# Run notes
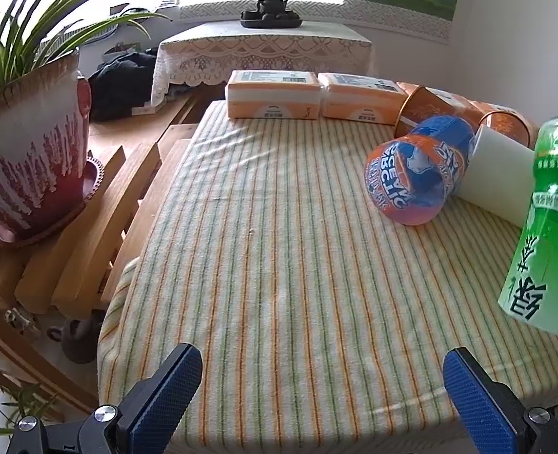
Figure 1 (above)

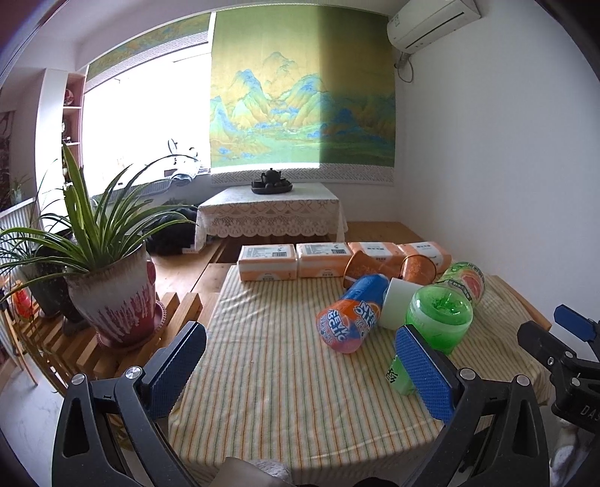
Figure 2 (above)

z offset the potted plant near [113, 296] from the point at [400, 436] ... 6.2 cm
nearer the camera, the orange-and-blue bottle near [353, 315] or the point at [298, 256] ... The orange-and-blue bottle near [353, 315]
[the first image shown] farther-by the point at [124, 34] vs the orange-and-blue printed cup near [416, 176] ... 116.4 cm
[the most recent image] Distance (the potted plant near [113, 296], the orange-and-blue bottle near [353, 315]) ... 31.1 cm
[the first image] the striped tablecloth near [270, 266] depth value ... 20.2 cm
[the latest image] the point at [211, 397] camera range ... 21.2 cm
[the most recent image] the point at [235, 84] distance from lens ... 134.5 cm
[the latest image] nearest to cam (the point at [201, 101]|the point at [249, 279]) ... The point at [249, 279]
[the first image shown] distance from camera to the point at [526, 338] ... 15.5 cm
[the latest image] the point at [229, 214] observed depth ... 110.1 cm
